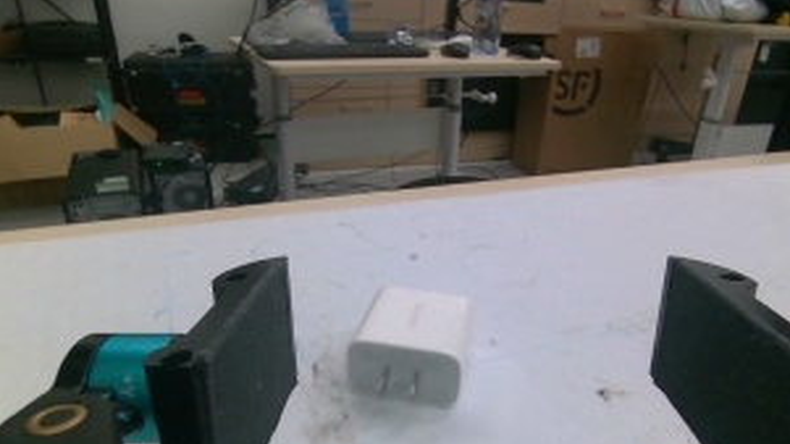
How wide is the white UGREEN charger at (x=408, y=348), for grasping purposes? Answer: about 0.044 m
